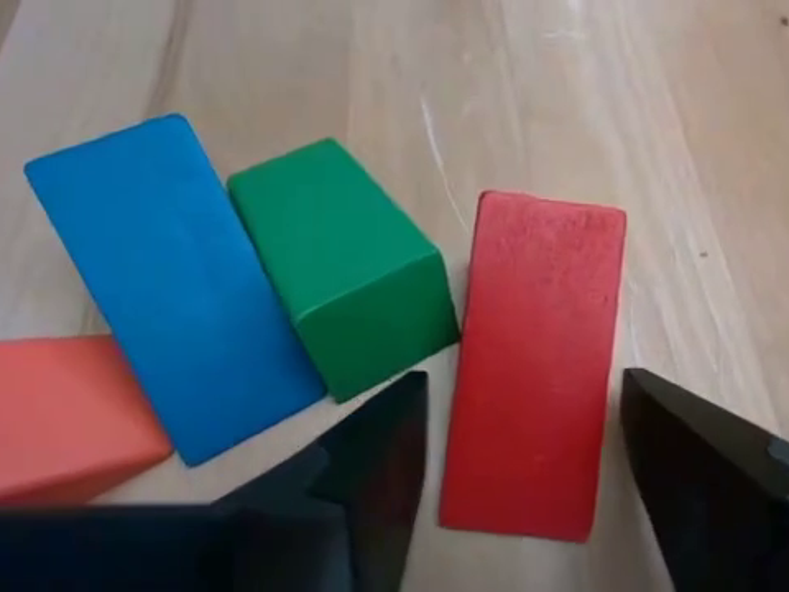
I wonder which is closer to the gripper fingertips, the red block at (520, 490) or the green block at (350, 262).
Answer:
the red block
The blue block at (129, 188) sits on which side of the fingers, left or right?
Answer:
left
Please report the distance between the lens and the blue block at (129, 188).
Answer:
9.7 centimetres
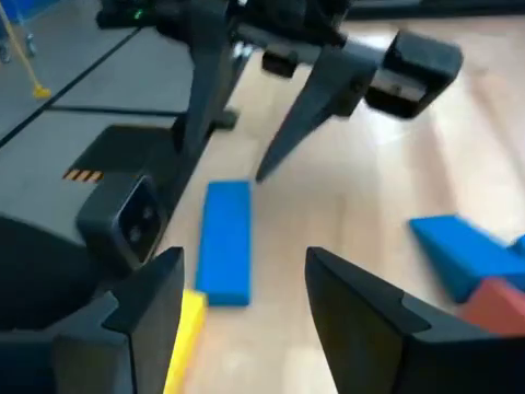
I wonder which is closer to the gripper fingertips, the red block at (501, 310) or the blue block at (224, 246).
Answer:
the blue block
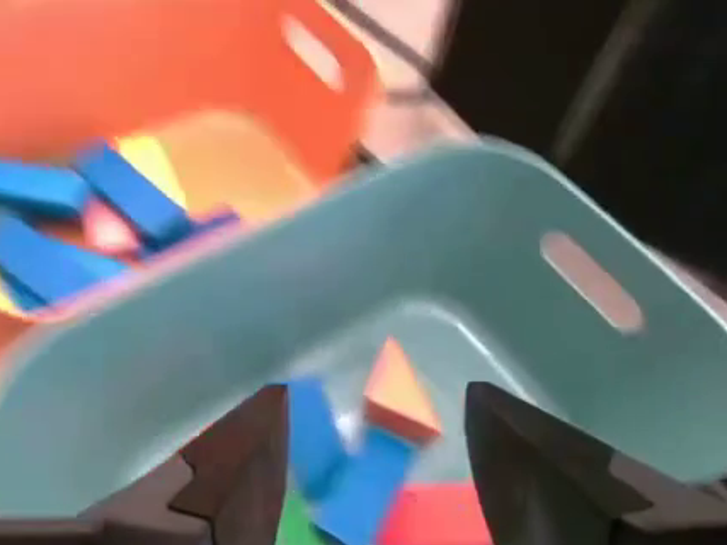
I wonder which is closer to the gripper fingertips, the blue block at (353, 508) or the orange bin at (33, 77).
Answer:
the blue block
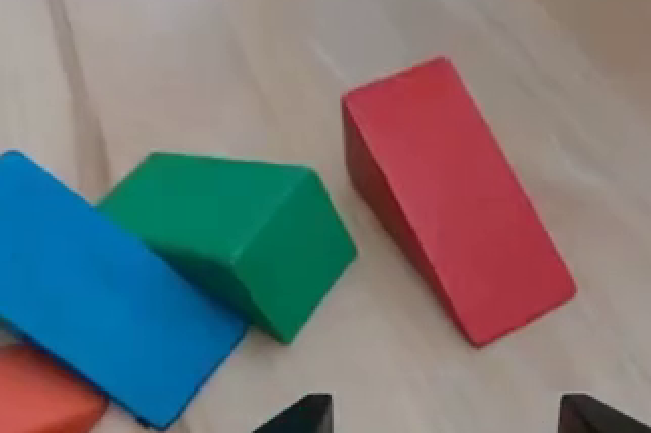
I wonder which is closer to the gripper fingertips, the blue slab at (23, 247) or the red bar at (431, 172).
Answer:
the red bar
